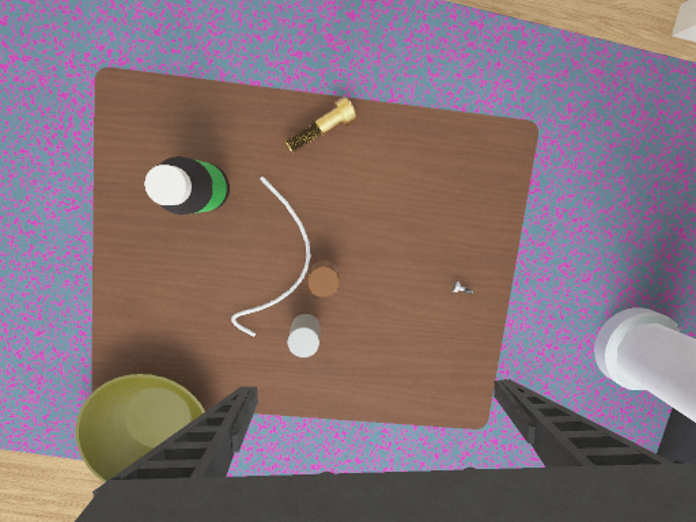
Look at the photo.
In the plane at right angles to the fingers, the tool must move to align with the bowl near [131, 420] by 24.2 cm to the left and 16.8 cm down.
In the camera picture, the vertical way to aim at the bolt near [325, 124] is up.
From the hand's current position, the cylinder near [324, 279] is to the left.
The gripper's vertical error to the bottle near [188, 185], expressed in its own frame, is 8.2 cm up.
